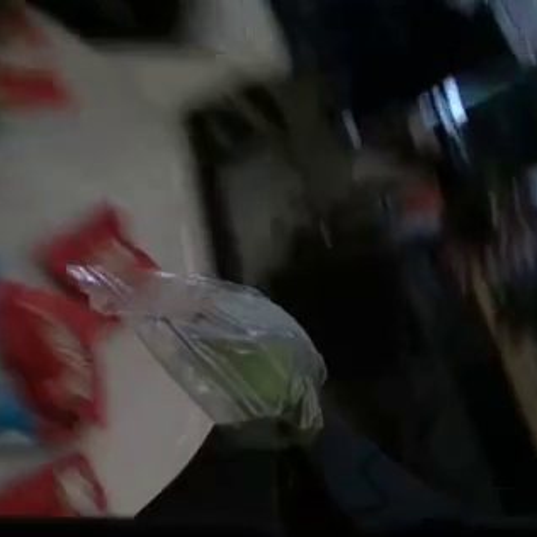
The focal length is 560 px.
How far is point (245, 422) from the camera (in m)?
0.085
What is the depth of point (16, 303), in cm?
29.2
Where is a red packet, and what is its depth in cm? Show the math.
Pixel: (43, 323)
Opposite edges: (1, 365), (95, 357)
Apparent size = √((95 − 1)² + (365 − 357)²) = 94 px
True size ≈ 5.2 cm
Depth = focal length × true size / apparent size = 560 × 5.2 / 94 = 31.0 cm
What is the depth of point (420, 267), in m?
2.544
